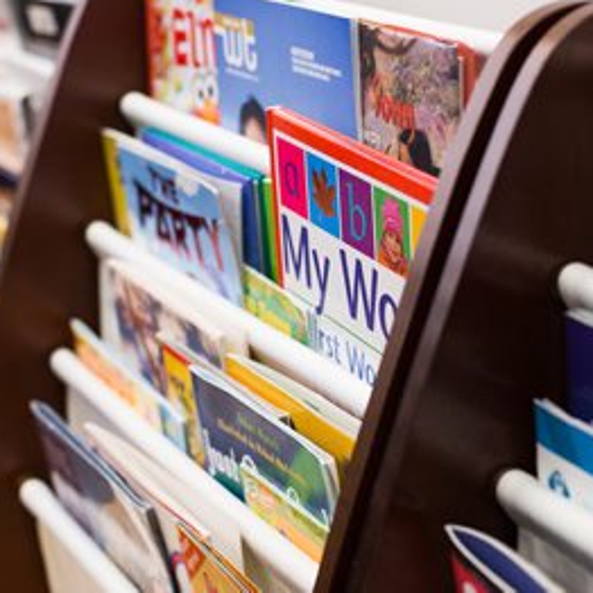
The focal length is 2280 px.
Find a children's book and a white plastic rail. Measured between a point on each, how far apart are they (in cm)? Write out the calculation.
Children's book: at (345, 231), depth ~ 183.5 cm
White plastic rail: at (247, 322), depth ~ 196.4 cm
Offset in the image plane ~ 11.5 cm
Depth offset = 196.4 - 183.5 = 12.9 cm
Total distance = sqrt(offset in the image plane**2 + depth offset**2) = sqrt(11.5**2 + 12.9**2) = 17.3 cm
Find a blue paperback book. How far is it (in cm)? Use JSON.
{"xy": [284, 62], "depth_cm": 197.6}
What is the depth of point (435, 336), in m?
1.612
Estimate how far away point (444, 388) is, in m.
1.624
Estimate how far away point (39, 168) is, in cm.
225.0
